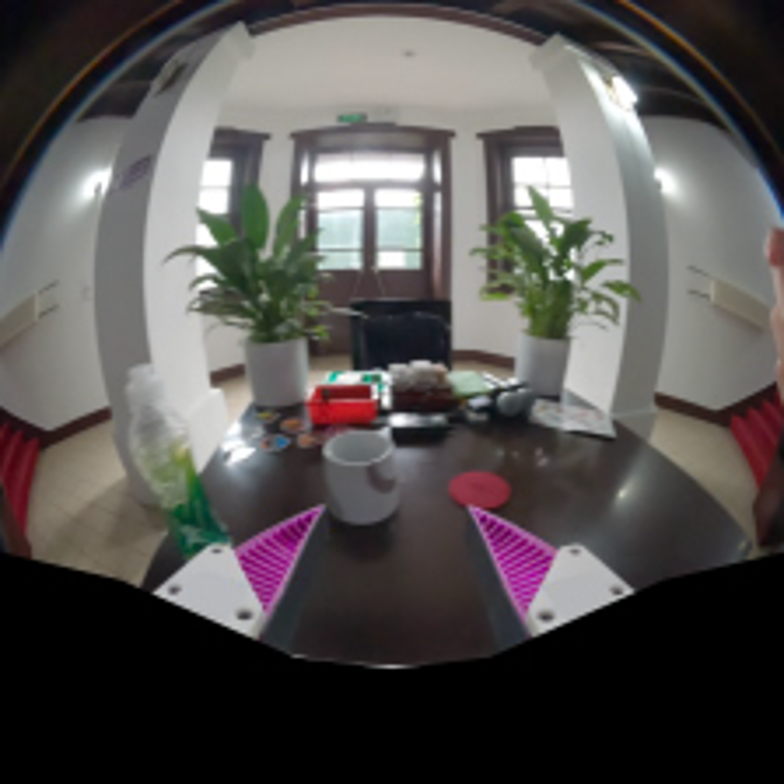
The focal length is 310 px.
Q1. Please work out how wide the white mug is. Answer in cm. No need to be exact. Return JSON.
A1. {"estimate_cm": 8}

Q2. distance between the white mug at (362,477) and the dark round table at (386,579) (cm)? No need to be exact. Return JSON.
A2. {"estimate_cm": 12}

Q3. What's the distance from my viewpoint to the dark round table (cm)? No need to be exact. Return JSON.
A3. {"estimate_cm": 28}

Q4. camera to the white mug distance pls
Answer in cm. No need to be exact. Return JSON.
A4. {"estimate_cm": 33}

